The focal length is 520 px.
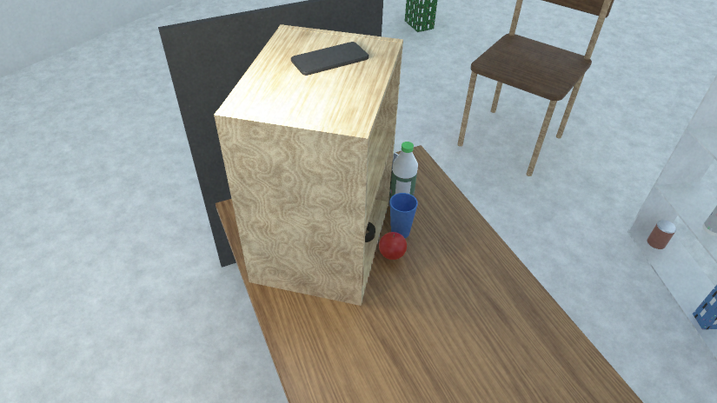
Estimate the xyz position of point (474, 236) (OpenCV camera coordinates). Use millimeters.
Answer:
(305, 93, 1388)

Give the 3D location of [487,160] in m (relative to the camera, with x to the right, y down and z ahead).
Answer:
(0.651, -0.208, 2.652)

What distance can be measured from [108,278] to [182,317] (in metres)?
0.38

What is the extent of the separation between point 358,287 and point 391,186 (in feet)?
1.14

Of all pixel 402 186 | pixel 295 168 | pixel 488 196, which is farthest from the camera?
pixel 488 196

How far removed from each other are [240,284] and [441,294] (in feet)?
3.49

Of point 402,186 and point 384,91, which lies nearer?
point 384,91

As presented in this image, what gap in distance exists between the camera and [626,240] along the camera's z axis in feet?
7.49

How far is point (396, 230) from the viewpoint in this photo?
1.35 m

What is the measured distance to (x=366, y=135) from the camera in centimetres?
88.7

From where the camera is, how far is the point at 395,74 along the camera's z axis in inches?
46.39

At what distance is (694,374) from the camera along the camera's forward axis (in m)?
1.84

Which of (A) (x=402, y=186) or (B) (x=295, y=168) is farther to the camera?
(A) (x=402, y=186)

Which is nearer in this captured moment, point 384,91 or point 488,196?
point 384,91

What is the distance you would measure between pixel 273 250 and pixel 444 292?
0.42m

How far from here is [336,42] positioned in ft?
3.67

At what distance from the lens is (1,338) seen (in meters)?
1.88

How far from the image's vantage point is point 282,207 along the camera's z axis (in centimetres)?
105.0

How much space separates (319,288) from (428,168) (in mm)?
559

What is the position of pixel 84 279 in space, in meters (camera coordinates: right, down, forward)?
(-1.096, 0.311, 2.072)

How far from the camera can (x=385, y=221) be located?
1420mm

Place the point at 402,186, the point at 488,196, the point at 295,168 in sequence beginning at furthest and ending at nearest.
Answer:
the point at 488,196, the point at 402,186, the point at 295,168

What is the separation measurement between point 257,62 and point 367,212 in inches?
14.89
